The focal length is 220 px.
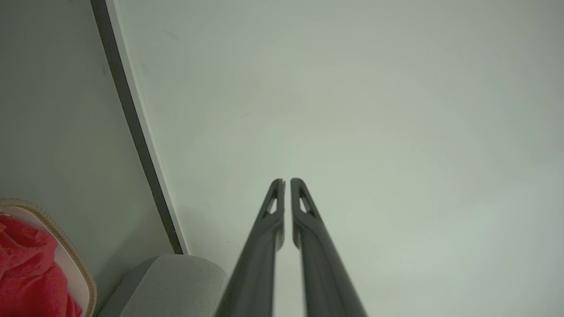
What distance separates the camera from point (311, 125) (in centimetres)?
63.8

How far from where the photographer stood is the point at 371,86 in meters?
0.577

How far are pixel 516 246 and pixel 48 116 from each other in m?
1.589

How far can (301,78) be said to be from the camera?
576mm

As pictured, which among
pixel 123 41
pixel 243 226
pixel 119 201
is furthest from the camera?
pixel 243 226

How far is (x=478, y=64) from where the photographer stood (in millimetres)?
532

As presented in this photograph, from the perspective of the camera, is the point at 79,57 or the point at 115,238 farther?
the point at 115,238

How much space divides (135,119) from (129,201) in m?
0.268

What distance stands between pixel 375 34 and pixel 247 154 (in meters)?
0.477

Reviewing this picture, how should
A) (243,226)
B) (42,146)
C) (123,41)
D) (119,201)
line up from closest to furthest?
(42,146), (123,41), (119,201), (243,226)

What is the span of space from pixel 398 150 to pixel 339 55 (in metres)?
0.337

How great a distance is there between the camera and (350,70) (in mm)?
561

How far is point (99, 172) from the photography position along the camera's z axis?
0.573 meters

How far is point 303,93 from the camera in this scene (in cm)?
59.5

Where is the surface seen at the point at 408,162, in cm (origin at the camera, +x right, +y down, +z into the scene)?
(40.1, -1.8, 67.8)

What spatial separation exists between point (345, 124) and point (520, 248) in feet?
3.127

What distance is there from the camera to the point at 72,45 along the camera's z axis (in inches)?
18.70

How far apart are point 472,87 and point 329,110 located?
38.6 cm

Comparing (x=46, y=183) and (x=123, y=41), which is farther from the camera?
(x=123, y=41)

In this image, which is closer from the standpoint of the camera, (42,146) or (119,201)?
(42,146)

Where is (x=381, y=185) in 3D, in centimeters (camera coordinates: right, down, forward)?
(33.4, 5.8, 72.5)

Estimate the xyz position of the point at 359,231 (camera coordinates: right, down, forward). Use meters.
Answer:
(0.301, 0.249, 0.834)

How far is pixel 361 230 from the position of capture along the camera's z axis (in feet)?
2.727
